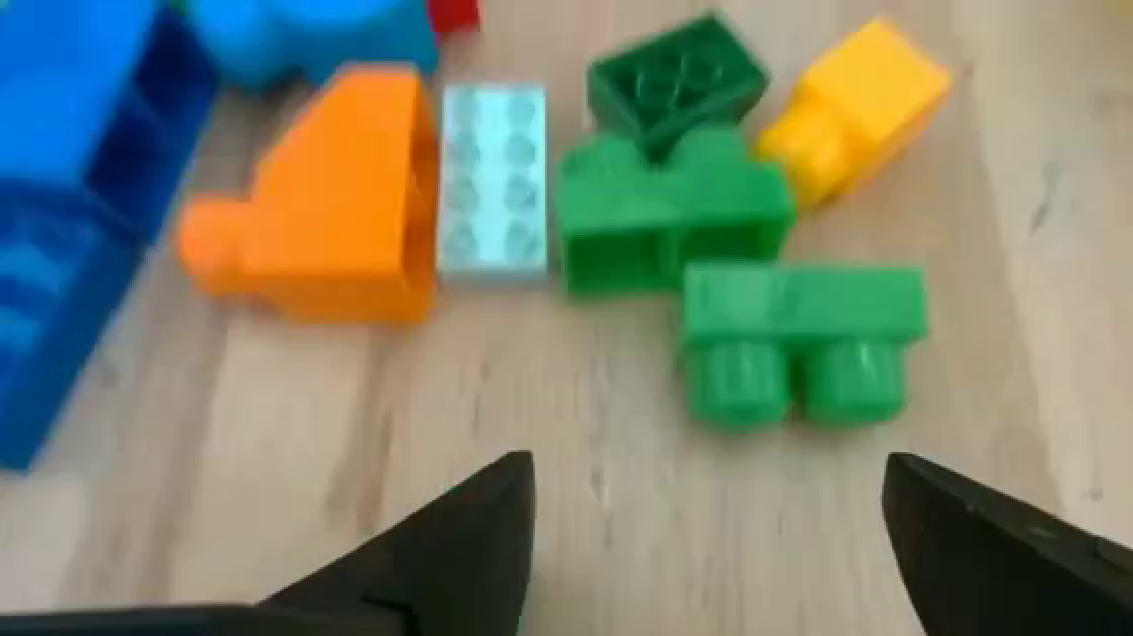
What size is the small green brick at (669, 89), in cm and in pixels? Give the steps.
True span ≈ 5.1 cm
Opposite edges: (600, 123), (746, 52)
Span in pixels = √((746 − 600)² + (123 − 52)²) = 162 px
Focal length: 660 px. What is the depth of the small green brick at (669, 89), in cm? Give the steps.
Depth = focal length × true span / span in pixels = 660 × 5.1 / 162 = 20.8 cm
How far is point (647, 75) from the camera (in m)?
0.196
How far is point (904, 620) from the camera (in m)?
0.171
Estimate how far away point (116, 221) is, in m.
0.171
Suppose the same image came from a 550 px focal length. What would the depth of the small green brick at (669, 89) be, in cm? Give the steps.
Depth = focal length × true span / span in pixels = 550 × 5.1 / 162 = 17.3 cm
